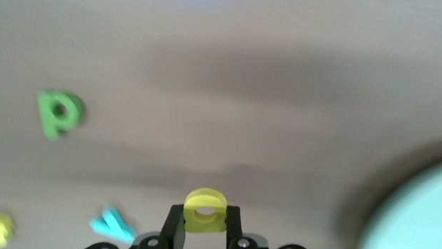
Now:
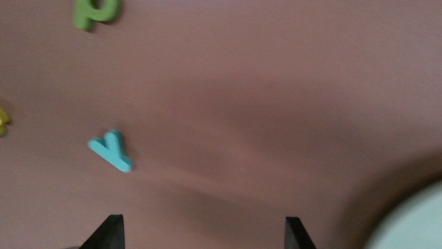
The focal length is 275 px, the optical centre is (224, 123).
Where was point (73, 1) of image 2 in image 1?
[39, 115]
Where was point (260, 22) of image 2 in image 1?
[210, 94]
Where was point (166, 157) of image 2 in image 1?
[161, 219]
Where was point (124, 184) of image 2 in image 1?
hidden
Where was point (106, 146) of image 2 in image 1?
[108, 225]
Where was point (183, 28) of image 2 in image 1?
[144, 114]
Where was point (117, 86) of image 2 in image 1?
[101, 174]
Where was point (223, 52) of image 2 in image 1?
[185, 125]
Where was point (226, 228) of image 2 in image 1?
out of view
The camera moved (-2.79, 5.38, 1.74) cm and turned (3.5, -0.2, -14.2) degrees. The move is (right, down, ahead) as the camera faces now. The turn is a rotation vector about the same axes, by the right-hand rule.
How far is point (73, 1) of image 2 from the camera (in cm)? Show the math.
Same point in image 1: (39, 115)
Lens distortion: small
Without the rotation = (39, 115) rotated by (-3.5, 0.2, 14.2) degrees = (47, 87)
Parallax in y = 87 - 1 = 86 px
Pixels from centre = 87 - 123 = -36 px
Depth = (focal length × move down - pixels from centre × move ahead) / parallax = (275 × 5.38 - (-36) × 1.74) / 86 = (1479.5 - (-62.64)) / 86 = 1542.14 / 86 = 17.9 cm
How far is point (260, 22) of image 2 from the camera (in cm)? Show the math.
Same point in image 1: (210, 94)
Lens distortion: small
Without the rotation = (210, 94) rotated by (-3.5, 0.2, 14.2) degrees = (216, 108)
Parallax in y = 108 - 22 = 86 px
Pixels from centre = 108 - 123 = -15 px
Depth = (focal length × move down - pixels from centre × move ahead) / parallax = (275 × 5.38 - (-15) × 1.74) / 86 = (1479.5 - (-26.1)) / 86 = 1505.6 / 86 = 17.5 cm
